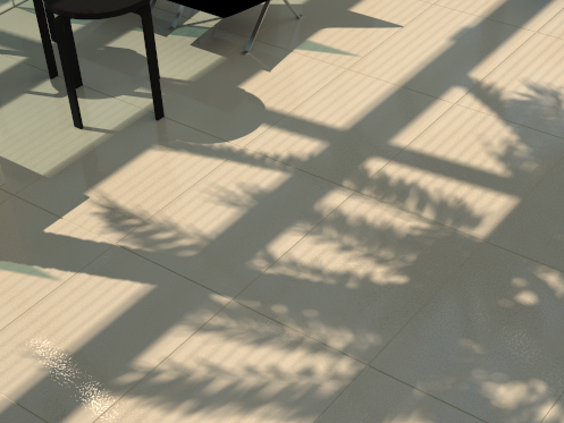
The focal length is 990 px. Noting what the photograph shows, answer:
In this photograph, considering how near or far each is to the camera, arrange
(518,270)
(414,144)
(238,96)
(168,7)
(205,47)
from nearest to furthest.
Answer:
(518,270) → (414,144) → (238,96) → (205,47) → (168,7)

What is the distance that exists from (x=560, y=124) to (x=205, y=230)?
233 cm

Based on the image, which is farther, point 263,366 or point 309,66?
point 309,66

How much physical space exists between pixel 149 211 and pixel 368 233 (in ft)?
4.10

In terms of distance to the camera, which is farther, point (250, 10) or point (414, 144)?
point (250, 10)

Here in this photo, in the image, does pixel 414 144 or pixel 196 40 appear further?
pixel 196 40

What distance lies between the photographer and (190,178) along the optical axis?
591 centimetres

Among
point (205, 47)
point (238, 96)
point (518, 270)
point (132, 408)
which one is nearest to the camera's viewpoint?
point (132, 408)

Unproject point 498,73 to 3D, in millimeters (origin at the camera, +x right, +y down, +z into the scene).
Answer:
(1426, -894, 6750)

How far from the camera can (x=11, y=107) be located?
6.64 m

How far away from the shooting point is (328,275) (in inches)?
203

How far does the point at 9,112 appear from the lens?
21.6 feet

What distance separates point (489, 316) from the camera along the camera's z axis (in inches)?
191

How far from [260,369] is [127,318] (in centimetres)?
78

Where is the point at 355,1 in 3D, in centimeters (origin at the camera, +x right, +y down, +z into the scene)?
(55, -154, 767)

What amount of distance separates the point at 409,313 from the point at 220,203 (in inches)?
54.2

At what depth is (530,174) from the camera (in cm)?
582

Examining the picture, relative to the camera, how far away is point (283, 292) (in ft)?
16.6

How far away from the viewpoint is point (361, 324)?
191 inches

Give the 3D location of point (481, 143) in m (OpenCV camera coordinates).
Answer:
(1.20, -0.40, 6.09)

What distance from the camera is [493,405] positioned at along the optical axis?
173 inches

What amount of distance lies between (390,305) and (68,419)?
1680 millimetres

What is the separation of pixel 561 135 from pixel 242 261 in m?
2.19
